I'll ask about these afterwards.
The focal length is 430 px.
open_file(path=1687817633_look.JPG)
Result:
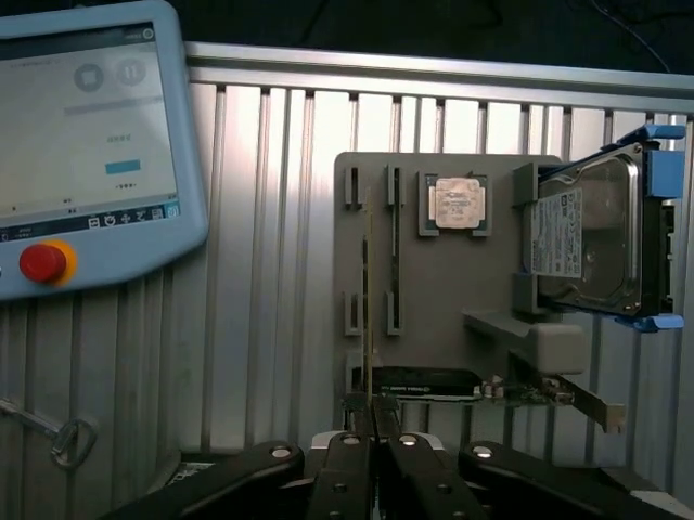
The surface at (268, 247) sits 38.3 cm from the camera.
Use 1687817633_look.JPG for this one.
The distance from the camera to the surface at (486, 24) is 119.4 cm.
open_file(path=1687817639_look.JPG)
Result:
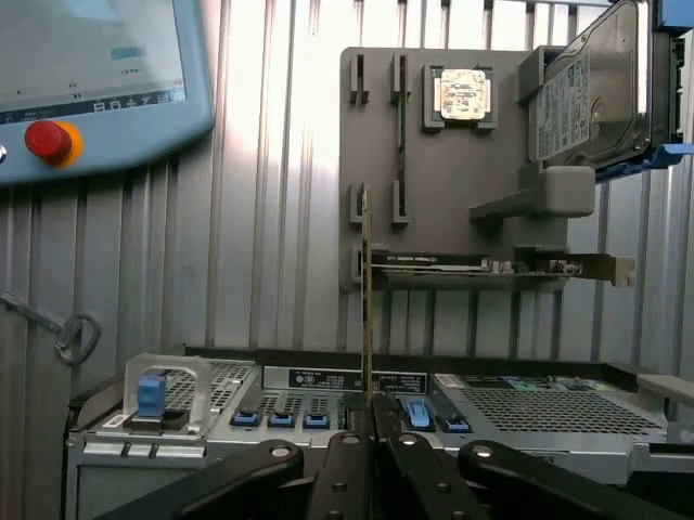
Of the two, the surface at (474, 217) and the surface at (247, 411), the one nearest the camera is the surface at (247, 411).
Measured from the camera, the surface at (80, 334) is 37.4 cm away.
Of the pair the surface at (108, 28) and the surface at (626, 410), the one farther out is the surface at (108, 28).
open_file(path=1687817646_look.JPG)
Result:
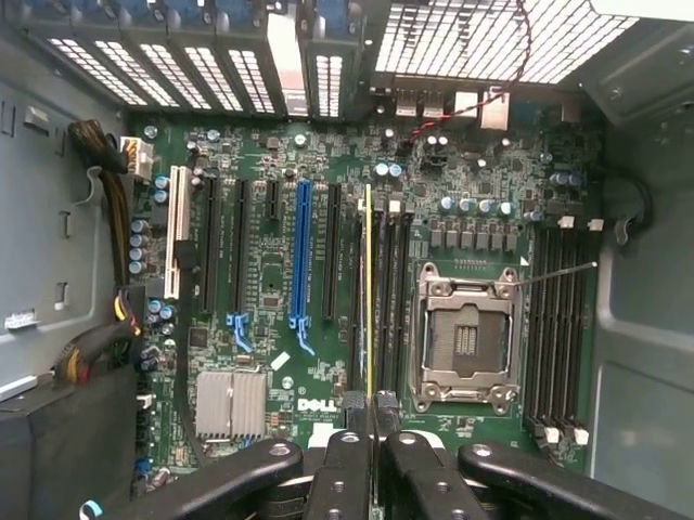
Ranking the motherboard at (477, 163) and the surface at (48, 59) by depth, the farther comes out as the motherboard at (477, 163).
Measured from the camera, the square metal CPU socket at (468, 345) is 29.3 cm away.
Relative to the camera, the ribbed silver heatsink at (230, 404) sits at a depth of 28.1 cm.
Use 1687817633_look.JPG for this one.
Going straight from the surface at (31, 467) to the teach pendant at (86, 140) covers 29.3 cm.
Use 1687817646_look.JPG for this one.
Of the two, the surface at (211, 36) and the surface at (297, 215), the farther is the surface at (297, 215).
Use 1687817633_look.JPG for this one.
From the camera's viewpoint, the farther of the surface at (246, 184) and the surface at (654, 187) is the surface at (246, 184).
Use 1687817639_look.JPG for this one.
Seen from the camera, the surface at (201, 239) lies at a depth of 37.9 cm.
